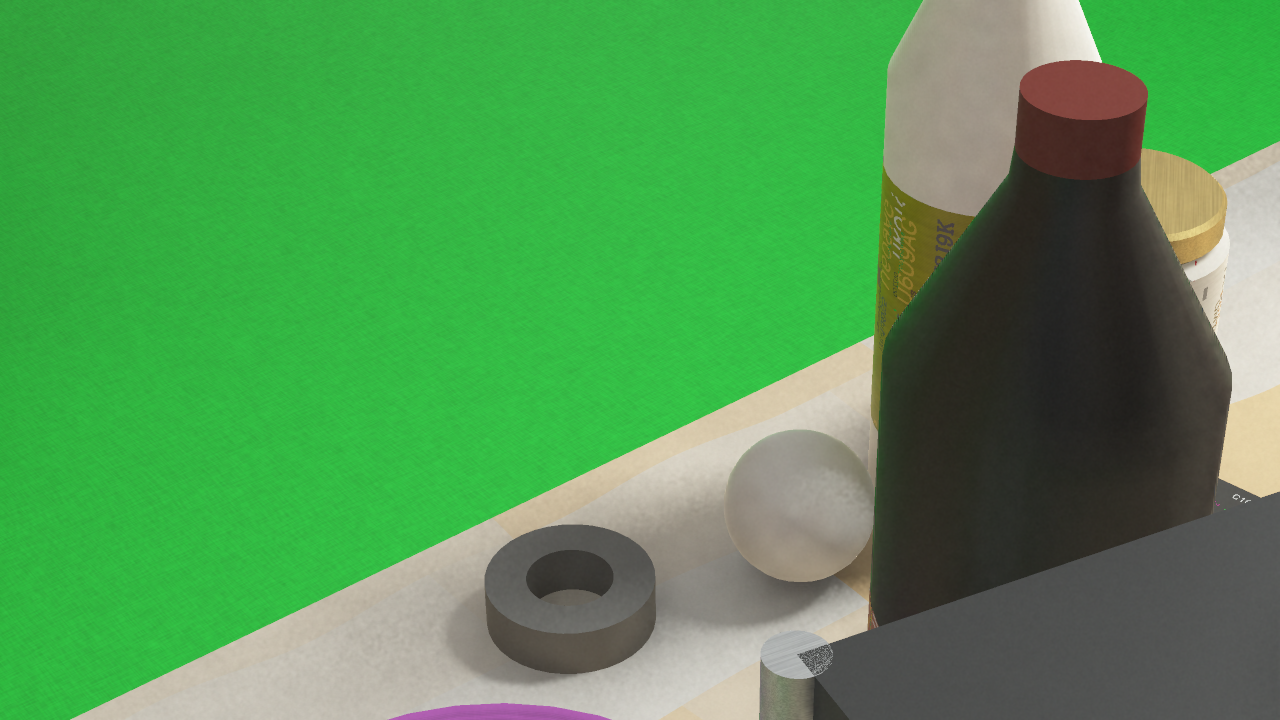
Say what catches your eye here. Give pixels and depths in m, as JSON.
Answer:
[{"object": "ball", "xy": [799, 505], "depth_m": 0.871}]

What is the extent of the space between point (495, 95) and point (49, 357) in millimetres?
719

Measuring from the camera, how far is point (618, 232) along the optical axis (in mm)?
2730

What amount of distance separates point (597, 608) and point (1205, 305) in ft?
0.857

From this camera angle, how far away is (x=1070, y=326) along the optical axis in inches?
22.62

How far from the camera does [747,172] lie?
2837 millimetres

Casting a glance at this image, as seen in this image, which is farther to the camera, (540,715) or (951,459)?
(540,715)

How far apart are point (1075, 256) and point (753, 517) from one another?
322 millimetres

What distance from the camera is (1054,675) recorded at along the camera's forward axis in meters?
0.512

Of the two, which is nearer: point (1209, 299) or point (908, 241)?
point (908, 241)

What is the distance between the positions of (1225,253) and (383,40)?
230.8 centimetres

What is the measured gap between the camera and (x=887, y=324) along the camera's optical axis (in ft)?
2.906

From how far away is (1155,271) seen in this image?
1.905ft

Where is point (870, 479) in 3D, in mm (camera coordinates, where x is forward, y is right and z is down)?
(893, 85, 44)

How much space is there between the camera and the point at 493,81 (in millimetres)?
3034

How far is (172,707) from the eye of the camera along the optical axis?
854 millimetres

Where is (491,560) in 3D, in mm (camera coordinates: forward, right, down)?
(890, -55, 74)

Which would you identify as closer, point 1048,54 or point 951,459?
point 951,459
